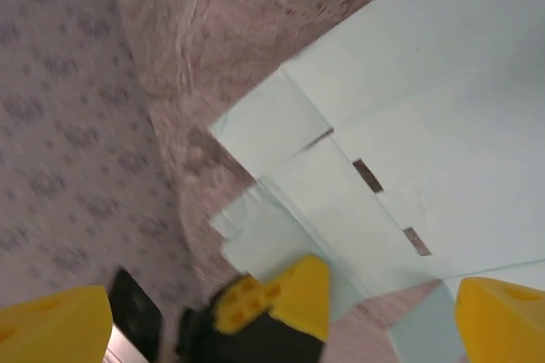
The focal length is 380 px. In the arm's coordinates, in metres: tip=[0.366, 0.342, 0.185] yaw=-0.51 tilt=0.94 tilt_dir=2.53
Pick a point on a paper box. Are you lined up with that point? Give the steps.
Paper box: at (444, 134)
Going straight down, the gripper lands at: (495, 183)
Gap right in the picture ≈ -0.017 m
Gap up in the picture ≈ 0.019 m
Picture right, in the arm's axes = (cos(yaw), sin(yaw)) = (cos(-0.51), sin(-0.51)) = (0.873, -0.488)
Picture up, in the arm's axes = (-sin(yaw), cos(yaw)) = (0.488, 0.873)
Move = gap right · picture right + gap up · picture up = -0.017 · (0.873, -0.488) + 0.019 · (0.488, 0.873) = (-0.006, 0.025) m
New position = tip + move = (0.366, 0.342) + (-0.006, 0.025) = (0.360, 0.367) m
Distance to move = √((-0.006)² + 0.025²) = 0.026 m
Lined up (within 0.02 m)? 0.026 ≥ 0.02, so no
